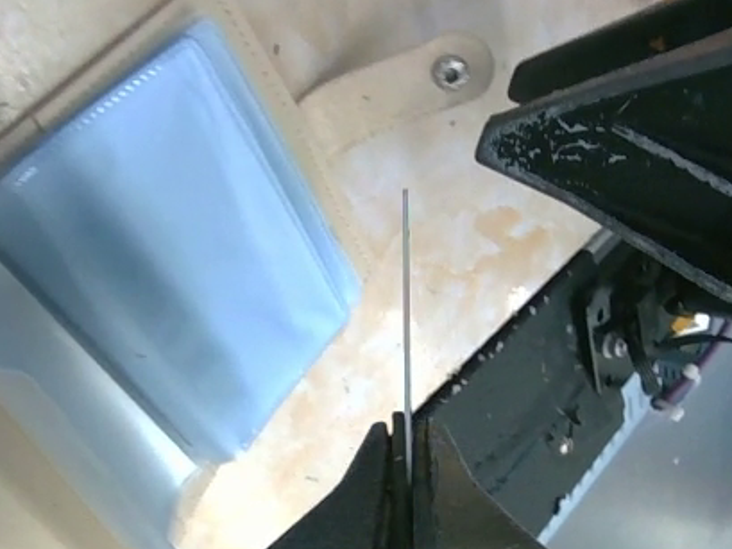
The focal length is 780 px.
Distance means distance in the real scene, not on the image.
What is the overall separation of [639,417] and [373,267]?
0.804 ft

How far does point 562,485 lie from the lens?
1.222ft

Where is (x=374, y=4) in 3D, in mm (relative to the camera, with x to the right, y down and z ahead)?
(3, -80, 236)

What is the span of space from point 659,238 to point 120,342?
13.5 centimetres

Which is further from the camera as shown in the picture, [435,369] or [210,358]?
[435,369]

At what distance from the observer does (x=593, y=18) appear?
1.059ft

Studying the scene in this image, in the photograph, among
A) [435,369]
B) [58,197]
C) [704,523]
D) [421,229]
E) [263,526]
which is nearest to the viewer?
[58,197]

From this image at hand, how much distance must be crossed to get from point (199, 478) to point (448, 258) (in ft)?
0.391

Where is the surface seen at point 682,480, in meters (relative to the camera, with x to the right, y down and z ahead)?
(0.215, 0.140, 0.504)

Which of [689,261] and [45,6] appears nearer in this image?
[45,6]

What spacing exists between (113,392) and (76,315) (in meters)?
0.028

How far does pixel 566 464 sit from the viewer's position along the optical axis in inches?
14.62

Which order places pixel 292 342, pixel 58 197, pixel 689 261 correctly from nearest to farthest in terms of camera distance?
1. pixel 58 197
2. pixel 689 261
3. pixel 292 342

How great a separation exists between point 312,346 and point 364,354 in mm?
39

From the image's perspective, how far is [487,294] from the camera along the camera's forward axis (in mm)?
306

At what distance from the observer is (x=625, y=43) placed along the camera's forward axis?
0.741 feet

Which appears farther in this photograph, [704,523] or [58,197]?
[704,523]

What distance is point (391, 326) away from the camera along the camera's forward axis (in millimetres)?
269

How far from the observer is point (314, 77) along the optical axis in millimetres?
225

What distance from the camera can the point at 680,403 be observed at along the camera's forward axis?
1.532 feet

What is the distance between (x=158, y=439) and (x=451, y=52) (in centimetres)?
14.5

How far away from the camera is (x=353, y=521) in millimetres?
91

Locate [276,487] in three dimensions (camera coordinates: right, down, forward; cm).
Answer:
(-2.8, 6.8, 24.4)
